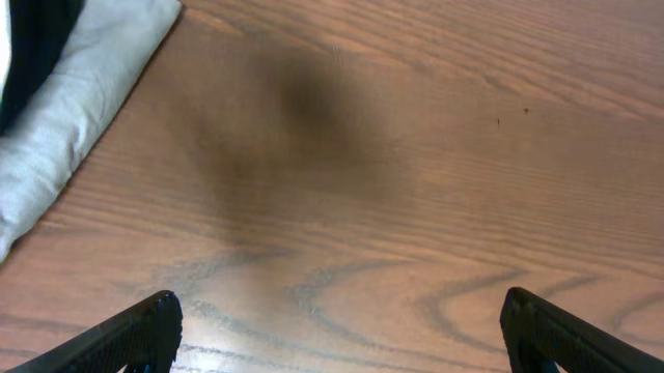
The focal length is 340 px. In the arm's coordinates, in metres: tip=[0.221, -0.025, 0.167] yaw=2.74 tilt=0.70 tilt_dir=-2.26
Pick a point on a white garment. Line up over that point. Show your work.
White garment: at (120, 29)
Spot straight below the gripper: (281, 274)
Error right in the image ≈ -0.127 m
Error up in the image ≈ 0.177 m
Image right, in the arm's axes = (cos(yaw), sin(yaw)) = (cos(2.74), sin(2.74)) = (-0.920, 0.391)
Image up, in the arm's axes = (-sin(yaw), cos(yaw)) = (-0.391, -0.920)
Move = error right * image right + error up * image up = -0.127 * (-0.920, 0.391) + 0.177 * (-0.391, -0.920) = (0.048, -0.212) m
New position = tip + move = (0.221, -0.025) + (0.048, -0.212) = (0.269, -0.237) m
Distance to move = sqrt(0.048^2 + (-0.212)^2) = 0.217 m
Already lined up (within 0.02 m)? 0.217 >= 0.02, so no
